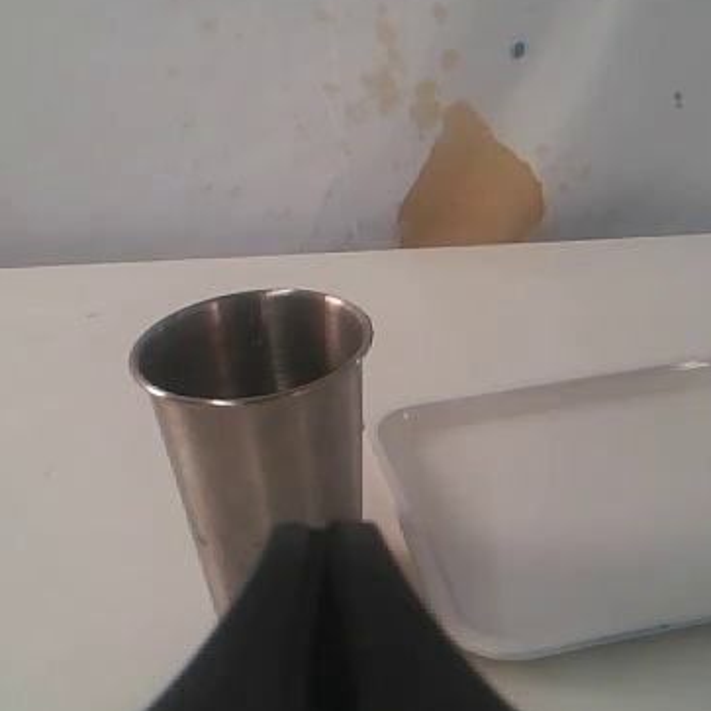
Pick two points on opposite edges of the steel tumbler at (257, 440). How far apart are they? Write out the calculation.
Physical size ≈ 7.0 cm
Opposite edges: (172, 471), (360, 404)
Apparent size = sqrt((360 - 172)^2 + (471 - 404)^2) = 200 px
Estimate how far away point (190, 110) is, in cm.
69.9
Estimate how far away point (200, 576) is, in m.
0.40
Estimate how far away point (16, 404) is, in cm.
53.8
